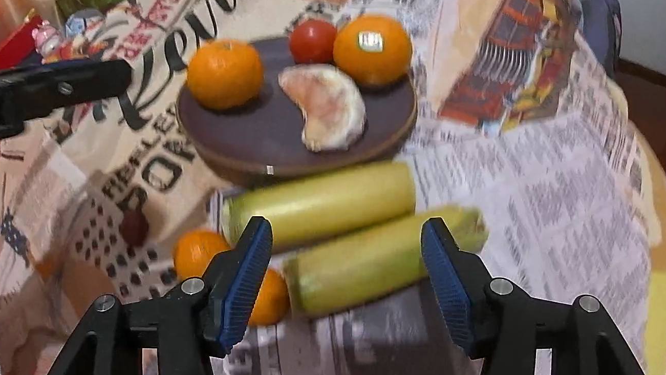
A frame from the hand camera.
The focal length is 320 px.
- Sweeping the small dark red fruit at (135, 226) closer to the tomato at (312, 42): fingers go on which side of the small dark red fruit at (135, 226), right or left, in the camera view?
- Left
- Project the centers of the small dark red fruit at (135, 226) and the tomato at (312, 42) onto the image's horizontal axis. Which end of the resulting interval, left or right, comes from the tomato at (312, 42)?
- Right
- Sorting objects by depth in ascending order, with depth measured from the camera, which comes first, the small dark red fruit at (135, 226) or the tomato at (312, 42)?
- The small dark red fruit
- The mandarin at (226, 74) lands on which side, left or right, if the image is flipped side-to-side?
- Right
- Would a coin placed midway between the peeled pomelo segment at (328, 106) and the mandarin at (226, 74) be on the left of the mandarin at (226, 74) in the photo?
- No
